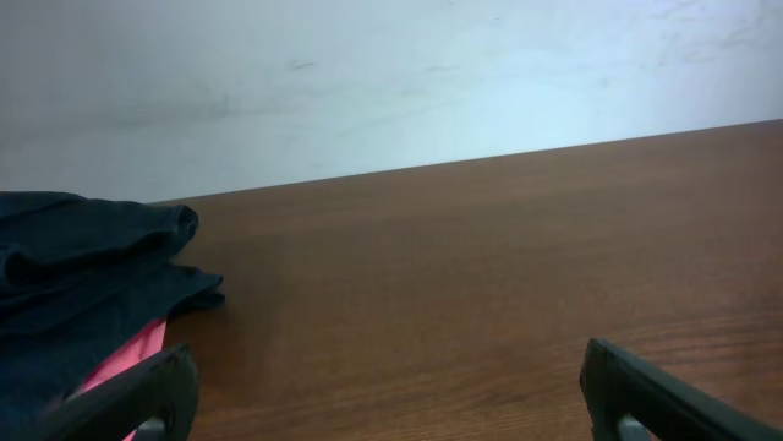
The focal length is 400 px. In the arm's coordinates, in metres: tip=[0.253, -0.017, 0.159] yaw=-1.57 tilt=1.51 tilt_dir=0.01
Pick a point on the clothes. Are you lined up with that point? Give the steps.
Clothes: at (74, 294)
Spot straight below the gripper: below the picture
Error right in the picture ≈ -0.203 m
Error up in the picture ≈ 0.120 m
Picture right, in the arm's axes = (cos(yaw), sin(yaw)) = (cos(-1.57), sin(-1.57)) = (0.001, -1.000)
Picture up, in the arm's axes = (-sin(yaw), cos(yaw)) = (1.000, 0.001)
Move = error right × picture right + error up × picture up = -0.203 × (0.001, -1.000) + 0.120 × (1.000, 0.001) = (0.120, 0.203) m
Goal = tip + move = (0.253, -0.017) + (0.120, 0.203) = (0.373, 0.186) m
Distance to move = √(0.120² + 0.203²) = 0.236 m
Lined up (within 0.02 m)? 0.236 ≥ 0.02, so no
